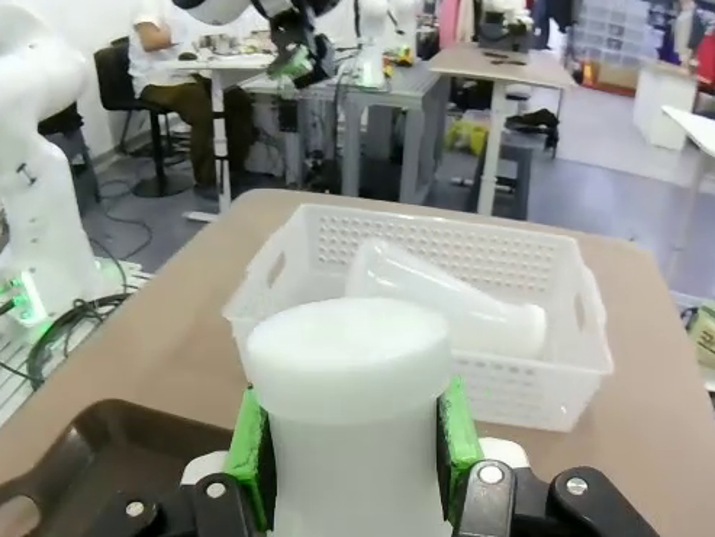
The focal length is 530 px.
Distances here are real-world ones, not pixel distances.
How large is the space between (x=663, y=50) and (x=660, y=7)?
1.617 feet

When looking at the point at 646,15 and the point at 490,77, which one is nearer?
the point at 490,77

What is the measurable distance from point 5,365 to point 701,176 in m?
1.823

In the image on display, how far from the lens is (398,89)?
2.042 m

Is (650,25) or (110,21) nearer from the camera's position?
(110,21)

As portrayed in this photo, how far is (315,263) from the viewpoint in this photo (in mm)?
564

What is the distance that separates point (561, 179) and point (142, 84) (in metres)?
2.758

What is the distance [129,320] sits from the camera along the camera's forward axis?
0.488 metres

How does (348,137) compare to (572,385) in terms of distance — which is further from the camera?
(348,137)

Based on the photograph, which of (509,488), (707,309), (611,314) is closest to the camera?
(509,488)

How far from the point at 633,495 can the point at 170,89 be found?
2621 mm

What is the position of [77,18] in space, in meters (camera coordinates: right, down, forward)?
(-1.646, -1.509, 2.582)

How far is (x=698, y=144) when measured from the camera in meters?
1.349

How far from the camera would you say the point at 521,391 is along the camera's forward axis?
35.8 cm

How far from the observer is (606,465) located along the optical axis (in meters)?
0.345

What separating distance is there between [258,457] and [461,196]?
9.748ft

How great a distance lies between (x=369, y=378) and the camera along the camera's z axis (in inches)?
4.58

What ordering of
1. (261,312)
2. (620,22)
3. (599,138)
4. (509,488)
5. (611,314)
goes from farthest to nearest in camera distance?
(620,22) → (599,138) → (611,314) → (261,312) → (509,488)

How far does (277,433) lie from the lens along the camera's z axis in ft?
0.413

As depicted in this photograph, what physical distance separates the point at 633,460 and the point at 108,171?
3.452m

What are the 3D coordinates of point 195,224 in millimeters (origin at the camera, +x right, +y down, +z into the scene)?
(-805, -224, 2532)

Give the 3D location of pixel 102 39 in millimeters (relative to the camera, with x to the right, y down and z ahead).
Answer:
(-1587, -1453, 2830)

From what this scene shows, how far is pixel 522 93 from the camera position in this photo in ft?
14.027
